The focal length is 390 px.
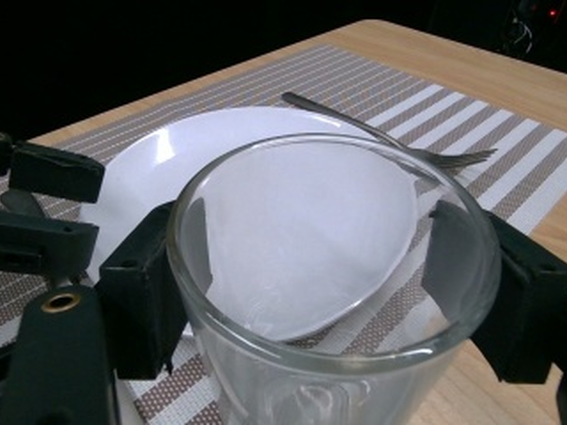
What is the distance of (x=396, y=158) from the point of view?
0.319ft

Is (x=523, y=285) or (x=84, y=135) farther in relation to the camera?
(x=84, y=135)

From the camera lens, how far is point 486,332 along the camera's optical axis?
83mm

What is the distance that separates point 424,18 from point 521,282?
1375 millimetres

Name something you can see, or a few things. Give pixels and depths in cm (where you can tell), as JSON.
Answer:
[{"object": "clear drinking glass", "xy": [335, 266]}, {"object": "white plate", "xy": [167, 160], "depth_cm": 27.9}, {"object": "fork", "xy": [445, 160]}]

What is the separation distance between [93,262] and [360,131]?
0.195 m

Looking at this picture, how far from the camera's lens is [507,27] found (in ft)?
4.647

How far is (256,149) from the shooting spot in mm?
97

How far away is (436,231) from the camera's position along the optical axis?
93mm

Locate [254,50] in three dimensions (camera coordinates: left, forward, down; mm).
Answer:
(98, 1280, -540)

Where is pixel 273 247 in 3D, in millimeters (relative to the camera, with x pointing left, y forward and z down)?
(3, 121, 11)

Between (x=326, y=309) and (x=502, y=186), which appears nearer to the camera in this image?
(x=326, y=309)

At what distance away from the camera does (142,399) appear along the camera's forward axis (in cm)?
16.5

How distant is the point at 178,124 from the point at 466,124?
9.32 inches

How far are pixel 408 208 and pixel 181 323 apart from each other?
63mm

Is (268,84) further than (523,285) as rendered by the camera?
Yes

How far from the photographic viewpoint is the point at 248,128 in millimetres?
302

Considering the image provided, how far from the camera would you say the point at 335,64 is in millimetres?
414
